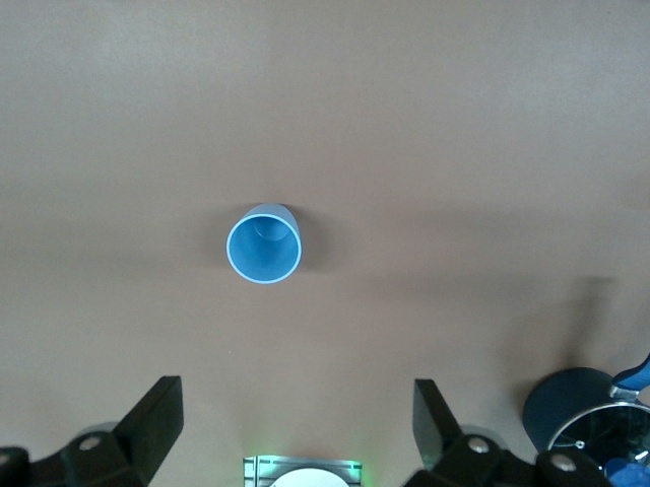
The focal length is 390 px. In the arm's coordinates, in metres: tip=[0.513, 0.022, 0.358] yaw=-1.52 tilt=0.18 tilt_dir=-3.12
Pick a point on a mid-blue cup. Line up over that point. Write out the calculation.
Mid-blue cup: pixel (262, 246)
Going straight down, the gripper lands at: (317, 208)
Error right in the picture ≈ -0.070 m
Error up in the picture ≈ -0.042 m
Picture right, in the arm's axes = (cos(yaw), sin(yaw)) = (cos(-1.52), sin(-1.52)) = (0.051, -0.999)
Picture up, in the arm's axes = (-sin(yaw), cos(yaw)) = (0.999, 0.051)
Move = error right * picture right + error up * picture up = -0.070 * (0.051, -0.999) + (-0.042) * (0.999, 0.051) = (-0.046, 0.068) m
Goal = tip + move = (0.513, 0.022) + (-0.046, 0.068) = (0.467, 0.090) m
Distance to move = sqrt((-0.046)^2 + 0.068^2) = 0.082 m
Lined up to begin with (within 0.02 m)? 0.082 >= 0.02, so no
